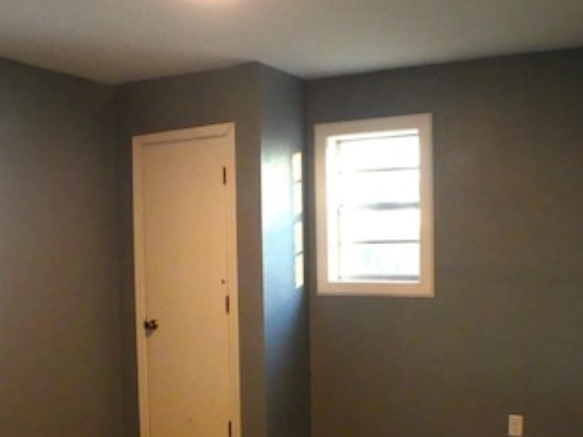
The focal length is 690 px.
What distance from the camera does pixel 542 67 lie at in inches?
157

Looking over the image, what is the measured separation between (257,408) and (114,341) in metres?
1.11

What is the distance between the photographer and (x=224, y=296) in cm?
406

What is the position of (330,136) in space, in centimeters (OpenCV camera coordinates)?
(24, -51, 444)

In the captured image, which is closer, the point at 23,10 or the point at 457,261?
the point at 23,10

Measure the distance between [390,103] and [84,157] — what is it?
1.90 meters

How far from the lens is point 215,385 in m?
4.08

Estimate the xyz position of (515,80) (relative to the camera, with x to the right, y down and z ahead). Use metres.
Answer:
(1.23, -0.75, 4.05)

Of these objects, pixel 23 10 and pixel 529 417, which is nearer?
pixel 23 10

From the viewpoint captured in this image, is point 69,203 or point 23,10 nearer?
point 23,10

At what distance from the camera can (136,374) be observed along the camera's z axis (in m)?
4.34

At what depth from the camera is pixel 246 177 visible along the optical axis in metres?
4.00

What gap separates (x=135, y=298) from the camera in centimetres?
436

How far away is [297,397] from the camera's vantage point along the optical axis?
169 inches

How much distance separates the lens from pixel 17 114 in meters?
3.81

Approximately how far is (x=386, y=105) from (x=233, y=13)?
145 centimetres

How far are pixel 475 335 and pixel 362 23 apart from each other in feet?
6.21

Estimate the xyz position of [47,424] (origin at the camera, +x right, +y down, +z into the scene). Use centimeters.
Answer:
(-143, 121, 387)

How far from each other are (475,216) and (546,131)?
1.92 ft

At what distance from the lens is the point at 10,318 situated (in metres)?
3.68

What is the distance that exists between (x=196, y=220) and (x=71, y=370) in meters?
1.20
